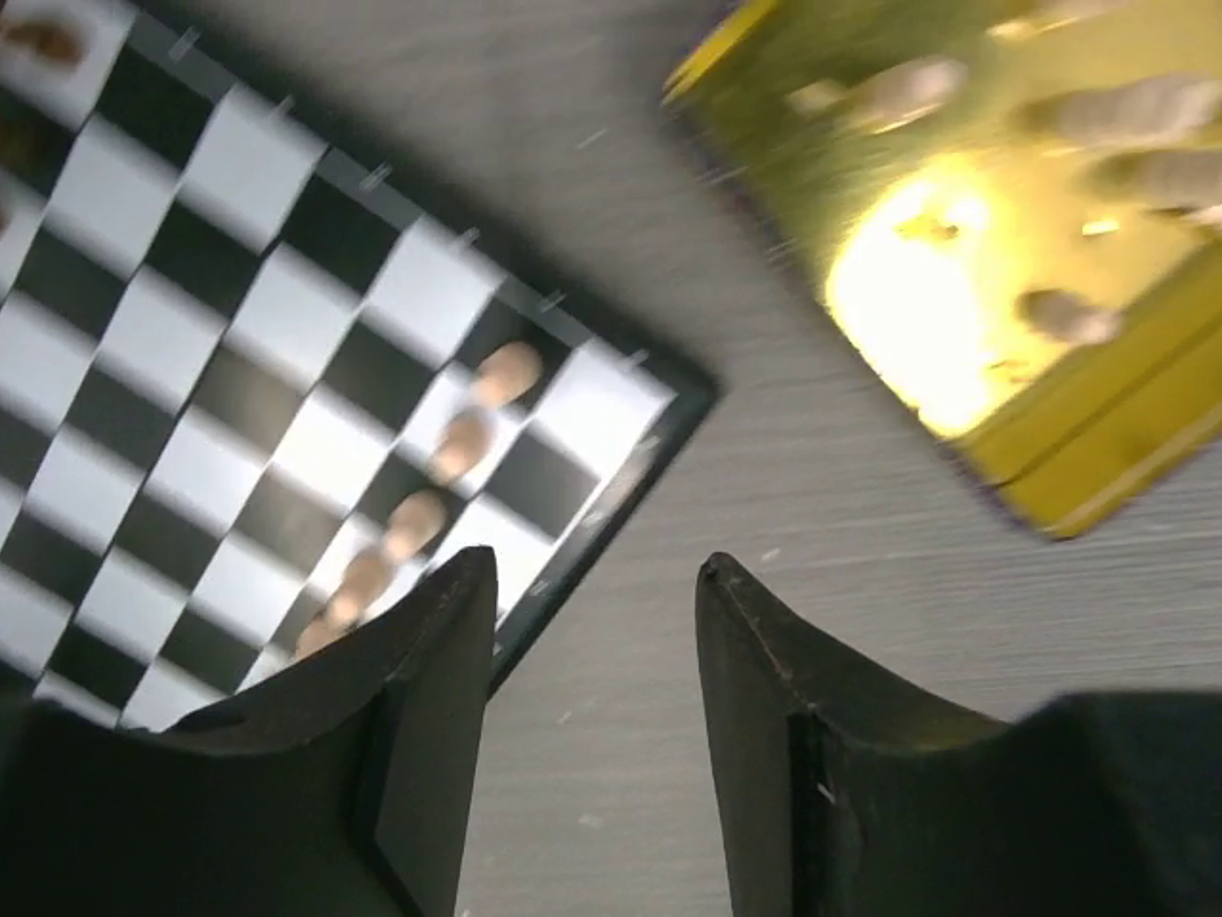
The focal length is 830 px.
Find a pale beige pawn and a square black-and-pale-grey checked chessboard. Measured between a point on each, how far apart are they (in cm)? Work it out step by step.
Pale beige pawn: at (512, 367), depth: about 25.4 cm
Square black-and-pale-grey checked chessboard: at (174, 421), depth: about 27.2 cm
Difference across the image: about 11.5 cm
Depth difference = 27.2 - 25.4 = 1.8 cm
Total distance = sqrt(difference across the image^2 + depth difference^2) = sqrt(11.5^2 + 1.8^2) = 11.6 cm
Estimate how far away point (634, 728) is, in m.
0.322
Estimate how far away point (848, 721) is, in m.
0.071
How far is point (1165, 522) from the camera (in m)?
0.285
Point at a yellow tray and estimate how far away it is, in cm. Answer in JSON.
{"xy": [940, 214], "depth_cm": 25.4}
